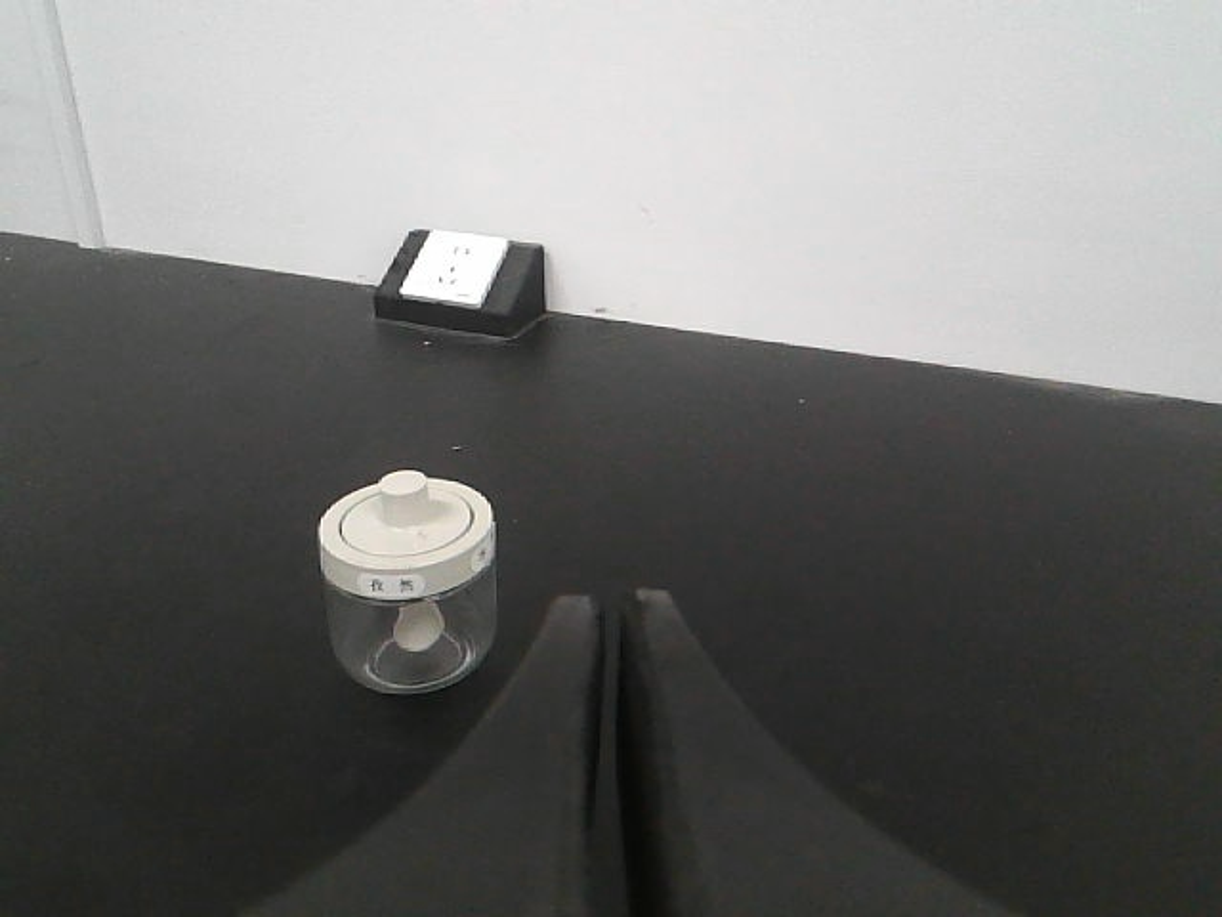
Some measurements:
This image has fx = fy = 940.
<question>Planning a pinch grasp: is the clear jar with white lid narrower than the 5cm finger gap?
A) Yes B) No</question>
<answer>B</answer>
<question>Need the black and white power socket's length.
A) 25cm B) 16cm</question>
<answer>B</answer>
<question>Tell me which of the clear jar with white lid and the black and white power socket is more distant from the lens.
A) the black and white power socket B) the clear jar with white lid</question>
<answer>A</answer>
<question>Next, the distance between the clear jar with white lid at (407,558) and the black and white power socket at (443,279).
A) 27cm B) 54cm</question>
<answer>B</answer>
